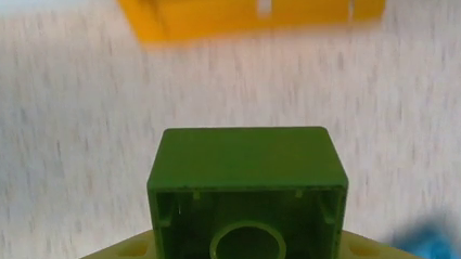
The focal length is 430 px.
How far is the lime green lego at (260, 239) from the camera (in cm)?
6.9
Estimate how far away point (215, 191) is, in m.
0.07
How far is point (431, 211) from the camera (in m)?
0.23
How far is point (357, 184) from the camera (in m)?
0.23
